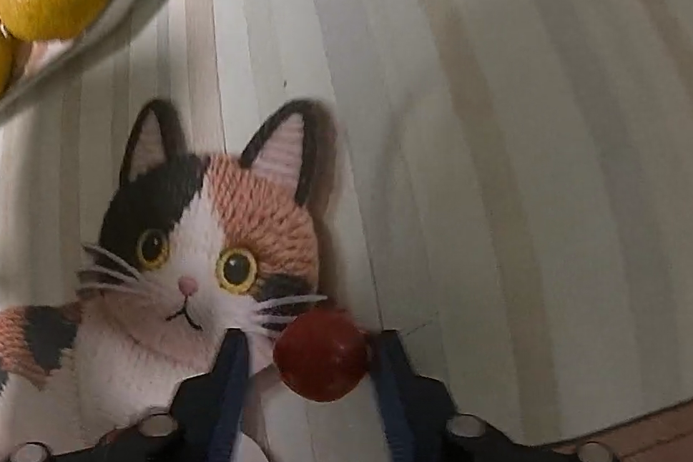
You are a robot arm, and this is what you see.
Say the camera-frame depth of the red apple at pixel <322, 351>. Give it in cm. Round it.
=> around 12 cm
